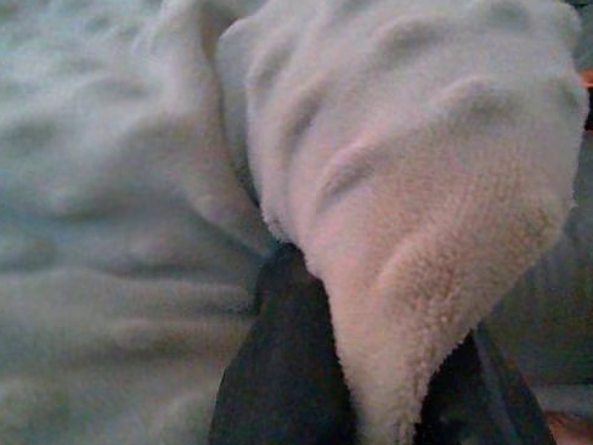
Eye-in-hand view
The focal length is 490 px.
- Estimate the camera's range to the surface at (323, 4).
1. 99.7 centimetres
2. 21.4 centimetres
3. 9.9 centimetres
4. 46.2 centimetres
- 3
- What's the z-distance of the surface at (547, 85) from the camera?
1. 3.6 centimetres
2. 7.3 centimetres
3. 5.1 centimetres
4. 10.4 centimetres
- 2
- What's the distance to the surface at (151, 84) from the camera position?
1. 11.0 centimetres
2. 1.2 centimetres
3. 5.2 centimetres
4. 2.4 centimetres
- 1
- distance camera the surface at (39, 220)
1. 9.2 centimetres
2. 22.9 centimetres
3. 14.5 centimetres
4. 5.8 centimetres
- 1
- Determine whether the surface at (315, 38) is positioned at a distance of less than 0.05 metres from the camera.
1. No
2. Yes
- 1
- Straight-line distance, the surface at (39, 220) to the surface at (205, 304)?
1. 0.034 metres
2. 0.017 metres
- 1
